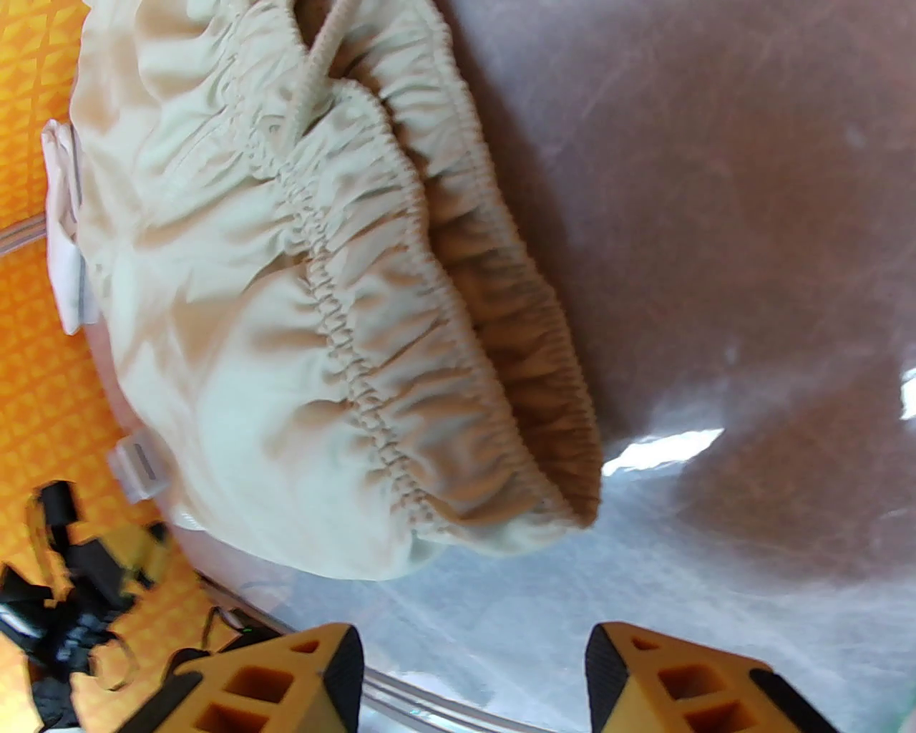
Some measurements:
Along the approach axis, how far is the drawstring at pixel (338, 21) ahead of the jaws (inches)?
around 2.0 in

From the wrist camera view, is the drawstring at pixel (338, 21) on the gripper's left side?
yes

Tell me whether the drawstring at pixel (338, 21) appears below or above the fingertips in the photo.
above

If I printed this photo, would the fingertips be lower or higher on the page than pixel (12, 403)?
lower

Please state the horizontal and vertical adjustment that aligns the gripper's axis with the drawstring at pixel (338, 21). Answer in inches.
left by 1.2 in / up by 4.8 in

